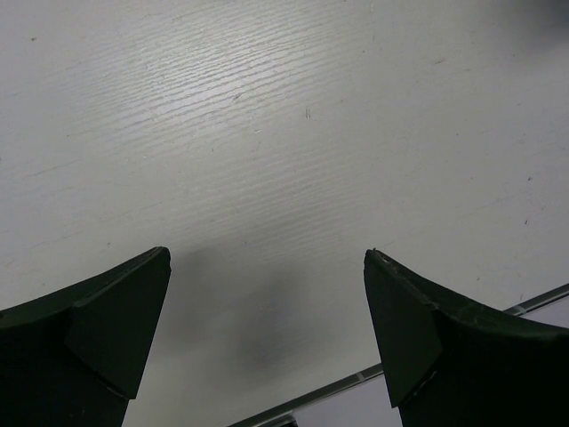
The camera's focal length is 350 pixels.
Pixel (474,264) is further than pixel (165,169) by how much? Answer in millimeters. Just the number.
49
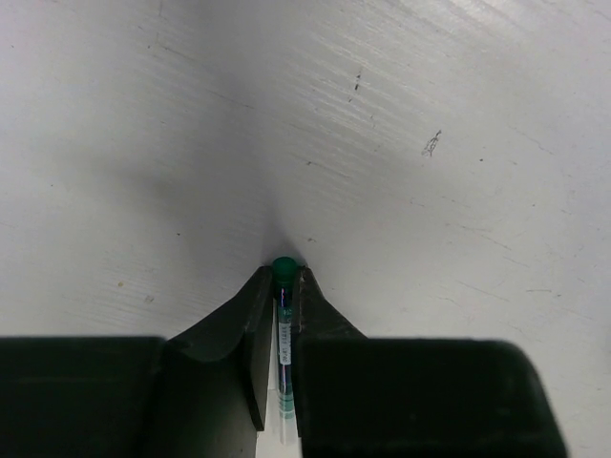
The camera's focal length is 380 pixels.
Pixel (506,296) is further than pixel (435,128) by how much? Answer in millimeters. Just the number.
46
